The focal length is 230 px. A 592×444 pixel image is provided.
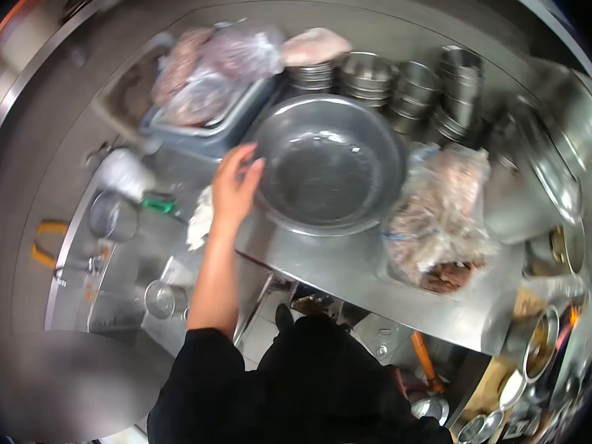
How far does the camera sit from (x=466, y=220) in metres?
0.372

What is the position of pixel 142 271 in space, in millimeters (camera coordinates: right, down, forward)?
(-729, 234, 883)

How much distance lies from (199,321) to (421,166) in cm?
57.5

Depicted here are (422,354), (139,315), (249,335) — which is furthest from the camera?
(249,335)

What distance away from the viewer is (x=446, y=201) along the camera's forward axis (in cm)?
37.9

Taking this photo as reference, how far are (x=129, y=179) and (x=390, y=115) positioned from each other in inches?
34.20

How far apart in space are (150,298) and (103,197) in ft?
1.624

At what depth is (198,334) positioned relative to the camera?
32.7 centimetres

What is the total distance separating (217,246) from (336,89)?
1.814 ft

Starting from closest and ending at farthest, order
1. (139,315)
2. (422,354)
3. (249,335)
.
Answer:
1. (139,315)
2. (422,354)
3. (249,335)

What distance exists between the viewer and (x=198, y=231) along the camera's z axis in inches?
23.13

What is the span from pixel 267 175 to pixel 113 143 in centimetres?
60.5

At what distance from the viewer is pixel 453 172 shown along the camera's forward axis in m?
0.420

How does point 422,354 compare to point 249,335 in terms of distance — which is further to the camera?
point 249,335

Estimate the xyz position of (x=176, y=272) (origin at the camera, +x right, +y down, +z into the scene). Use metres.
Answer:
(-0.589, 0.251, 0.998)

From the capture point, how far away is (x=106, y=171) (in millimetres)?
510

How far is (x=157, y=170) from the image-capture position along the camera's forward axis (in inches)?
27.72

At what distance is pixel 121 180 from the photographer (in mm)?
545

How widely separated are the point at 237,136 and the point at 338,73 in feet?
1.089

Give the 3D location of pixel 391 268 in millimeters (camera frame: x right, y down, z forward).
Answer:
(195, 93, 427)

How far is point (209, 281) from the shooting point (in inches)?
14.14

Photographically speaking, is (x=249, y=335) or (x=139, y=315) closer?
(x=139, y=315)
